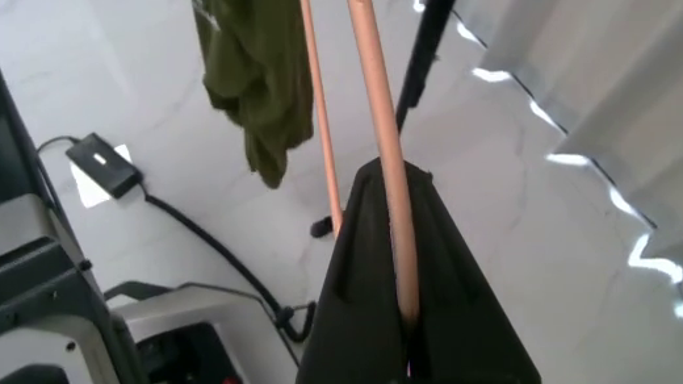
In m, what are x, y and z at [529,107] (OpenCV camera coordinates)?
(0.676, -0.304, 1.496)

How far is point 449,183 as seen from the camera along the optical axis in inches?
52.34

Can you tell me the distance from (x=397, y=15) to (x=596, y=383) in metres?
1.419

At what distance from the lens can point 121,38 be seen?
146.4cm

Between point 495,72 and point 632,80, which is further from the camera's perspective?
point 495,72

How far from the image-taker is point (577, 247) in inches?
49.46

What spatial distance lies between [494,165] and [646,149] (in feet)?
1.401

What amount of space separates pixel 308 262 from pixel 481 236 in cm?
51.8

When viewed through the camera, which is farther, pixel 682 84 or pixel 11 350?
pixel 682 84

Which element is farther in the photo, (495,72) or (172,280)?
(495,72)

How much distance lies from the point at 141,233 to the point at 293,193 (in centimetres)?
43.0

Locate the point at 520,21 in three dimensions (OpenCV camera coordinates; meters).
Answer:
(0.582, -0.554, 1.347)

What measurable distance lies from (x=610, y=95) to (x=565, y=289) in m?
0.558

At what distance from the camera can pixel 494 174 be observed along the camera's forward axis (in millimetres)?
1357

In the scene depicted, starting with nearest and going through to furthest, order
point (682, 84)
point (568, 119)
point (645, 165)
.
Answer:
1. point (682, 84)
2. point (645, 165)
3. point (568, 119)

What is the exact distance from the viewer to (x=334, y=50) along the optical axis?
1.562 m

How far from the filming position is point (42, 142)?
4.143 ft

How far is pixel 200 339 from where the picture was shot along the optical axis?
2.767ft

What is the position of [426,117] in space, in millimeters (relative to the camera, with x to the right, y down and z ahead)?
(289, -255, 1445)

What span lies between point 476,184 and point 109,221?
108.0cm

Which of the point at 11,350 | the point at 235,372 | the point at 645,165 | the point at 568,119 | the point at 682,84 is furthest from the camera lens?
the point at 568,119

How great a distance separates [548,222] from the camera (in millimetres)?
1288

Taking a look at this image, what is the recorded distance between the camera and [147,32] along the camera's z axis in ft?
4.886
